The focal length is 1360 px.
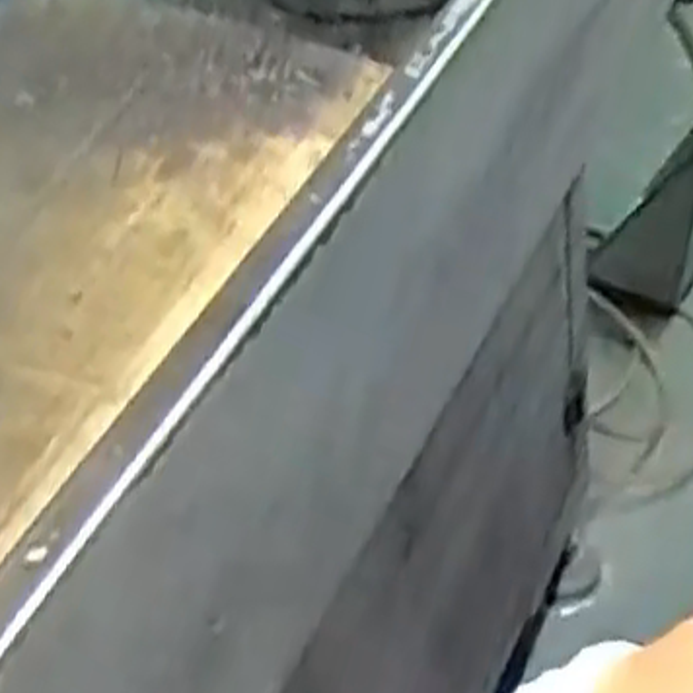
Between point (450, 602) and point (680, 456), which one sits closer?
point (450, 602)

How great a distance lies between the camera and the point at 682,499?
148.8 cm

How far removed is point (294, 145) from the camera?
1.587ft

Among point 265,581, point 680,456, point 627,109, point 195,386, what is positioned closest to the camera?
point 195,386

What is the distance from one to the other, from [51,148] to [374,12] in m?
0.163

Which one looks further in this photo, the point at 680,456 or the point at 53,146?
the point at 680,456

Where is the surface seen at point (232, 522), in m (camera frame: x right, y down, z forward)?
(-0.034, 0.052, 0.405)

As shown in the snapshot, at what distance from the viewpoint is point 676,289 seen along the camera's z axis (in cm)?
164.1

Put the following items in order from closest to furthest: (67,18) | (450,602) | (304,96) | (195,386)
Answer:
(195,386)
(304,96)
(67,18)
(450,602)

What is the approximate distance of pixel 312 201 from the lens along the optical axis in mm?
436

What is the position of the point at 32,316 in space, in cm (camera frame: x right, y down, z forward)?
(-9.8, -0.9, 42.1)

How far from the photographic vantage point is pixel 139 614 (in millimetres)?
364

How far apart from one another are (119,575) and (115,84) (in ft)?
0.727

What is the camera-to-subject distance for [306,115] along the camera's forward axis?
1.637 ft

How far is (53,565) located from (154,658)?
6.1 cm

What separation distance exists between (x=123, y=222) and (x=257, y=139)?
0.064 metres

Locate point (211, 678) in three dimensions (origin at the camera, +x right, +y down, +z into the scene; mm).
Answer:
(-42, 102, 417)

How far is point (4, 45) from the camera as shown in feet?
1.771

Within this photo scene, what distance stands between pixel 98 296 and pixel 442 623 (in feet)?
2.177

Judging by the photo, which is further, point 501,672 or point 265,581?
point 501,672

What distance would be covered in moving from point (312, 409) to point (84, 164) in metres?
0.117

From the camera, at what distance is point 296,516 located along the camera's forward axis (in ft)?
1.467

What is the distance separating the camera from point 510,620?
111.4 cm
